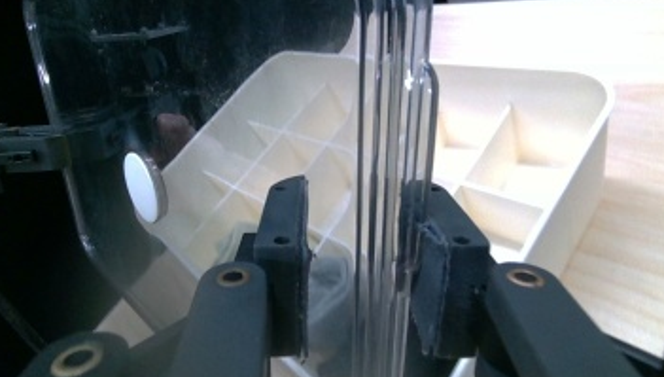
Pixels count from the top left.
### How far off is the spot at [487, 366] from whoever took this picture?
0.072 m

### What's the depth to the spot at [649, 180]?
0.238 m

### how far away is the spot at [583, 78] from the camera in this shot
0.208 m

